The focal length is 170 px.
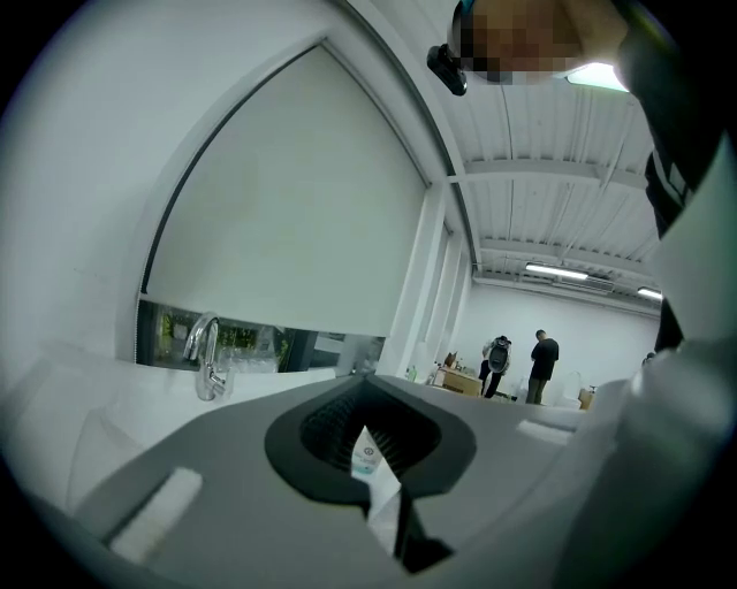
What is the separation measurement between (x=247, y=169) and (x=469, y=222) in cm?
279.6

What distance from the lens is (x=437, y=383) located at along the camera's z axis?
74.41 inches

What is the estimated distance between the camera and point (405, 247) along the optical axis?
4.696ft

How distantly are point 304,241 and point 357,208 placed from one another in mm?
392

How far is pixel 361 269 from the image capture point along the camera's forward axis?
103.9cm

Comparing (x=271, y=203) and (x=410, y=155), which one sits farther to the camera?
(x=410, y=155)

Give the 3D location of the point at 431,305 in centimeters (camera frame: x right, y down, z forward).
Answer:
(89.6, 20.1, 222.6)

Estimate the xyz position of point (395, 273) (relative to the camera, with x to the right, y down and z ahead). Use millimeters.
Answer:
(250, -138, 1363)

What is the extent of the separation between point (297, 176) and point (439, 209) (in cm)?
137.2

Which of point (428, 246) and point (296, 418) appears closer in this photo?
point (296, 418)

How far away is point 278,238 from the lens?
635mm

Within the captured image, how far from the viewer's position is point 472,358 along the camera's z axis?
340.1 centimetres

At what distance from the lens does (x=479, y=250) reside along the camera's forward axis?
2777mm

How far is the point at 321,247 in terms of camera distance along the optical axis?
0.80 meters

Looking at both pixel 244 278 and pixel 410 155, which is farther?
pixel 410 155

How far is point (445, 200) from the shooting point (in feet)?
5.36

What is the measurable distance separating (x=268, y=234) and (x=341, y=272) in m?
0.42

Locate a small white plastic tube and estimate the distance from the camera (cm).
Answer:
(366, 450), 36.5 cm
